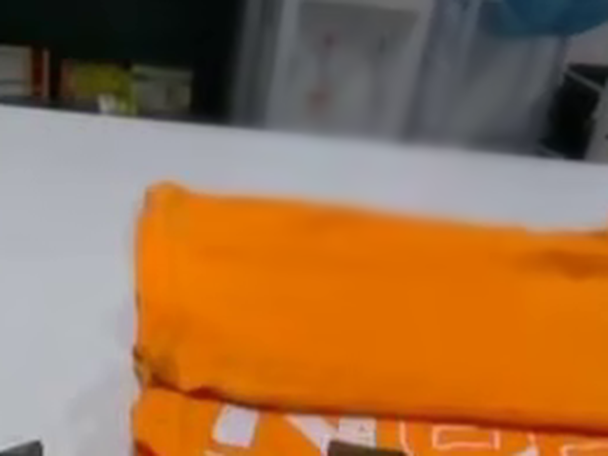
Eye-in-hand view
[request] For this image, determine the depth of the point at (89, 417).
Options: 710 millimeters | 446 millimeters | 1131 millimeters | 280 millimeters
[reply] 280 millimeters
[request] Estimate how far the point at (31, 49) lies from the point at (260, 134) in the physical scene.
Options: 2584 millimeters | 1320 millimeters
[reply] 1320 millimeters
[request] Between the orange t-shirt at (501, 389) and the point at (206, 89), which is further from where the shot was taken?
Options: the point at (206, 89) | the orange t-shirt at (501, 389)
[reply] the point at (206, 89)
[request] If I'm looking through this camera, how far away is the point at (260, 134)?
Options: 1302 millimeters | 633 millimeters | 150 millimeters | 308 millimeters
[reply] 633 millimeters
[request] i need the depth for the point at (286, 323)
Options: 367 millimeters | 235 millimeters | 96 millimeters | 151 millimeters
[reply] 367 millimeters
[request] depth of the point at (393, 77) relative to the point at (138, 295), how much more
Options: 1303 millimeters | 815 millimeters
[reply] 1303 millimeters
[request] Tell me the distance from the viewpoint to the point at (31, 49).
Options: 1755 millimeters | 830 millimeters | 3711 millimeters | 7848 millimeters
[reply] 1755 millimeters
